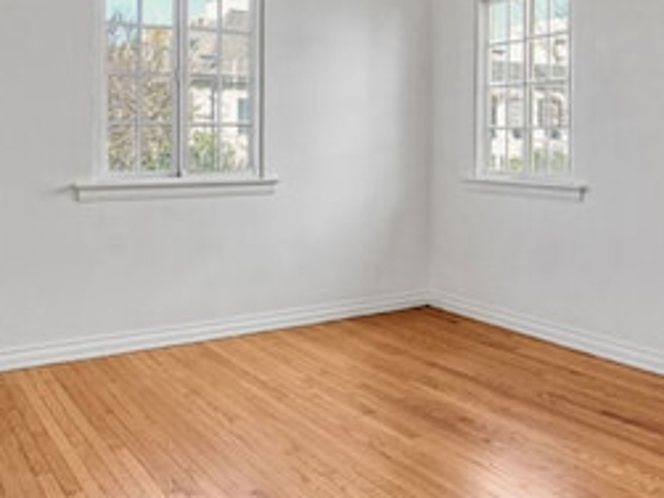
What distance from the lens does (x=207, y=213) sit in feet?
17.2

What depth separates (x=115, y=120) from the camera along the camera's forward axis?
16.4 feet

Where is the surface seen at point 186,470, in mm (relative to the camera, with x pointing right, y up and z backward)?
(-475, -767, -3311)

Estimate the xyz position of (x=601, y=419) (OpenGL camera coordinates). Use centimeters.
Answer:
(114, -72, -350)

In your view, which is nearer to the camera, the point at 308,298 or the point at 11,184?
the point at 11,184

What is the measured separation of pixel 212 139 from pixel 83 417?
188cm

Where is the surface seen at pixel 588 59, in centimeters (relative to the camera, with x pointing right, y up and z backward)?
(140, 104, -441)

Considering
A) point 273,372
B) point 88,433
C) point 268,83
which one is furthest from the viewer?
point 268,83

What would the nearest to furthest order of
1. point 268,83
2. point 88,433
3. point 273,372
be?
point 88,433 < point 273,372 < point 268,83

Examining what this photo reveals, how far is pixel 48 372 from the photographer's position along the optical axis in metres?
4.77

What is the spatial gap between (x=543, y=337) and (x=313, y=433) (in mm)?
1841

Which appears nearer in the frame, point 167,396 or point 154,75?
point 167,396

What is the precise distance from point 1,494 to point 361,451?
1.18 metres

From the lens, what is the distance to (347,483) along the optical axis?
3.07m

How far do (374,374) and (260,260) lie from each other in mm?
1354

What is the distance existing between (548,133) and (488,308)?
1230 mm

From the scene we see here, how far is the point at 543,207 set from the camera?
15.9ft

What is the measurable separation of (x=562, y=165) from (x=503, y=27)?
1.08 meters

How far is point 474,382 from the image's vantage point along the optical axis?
4.15 m

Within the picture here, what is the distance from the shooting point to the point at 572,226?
4644 millimetres

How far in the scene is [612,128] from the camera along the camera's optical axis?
14.1 feet

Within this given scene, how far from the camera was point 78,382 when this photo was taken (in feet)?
14.9
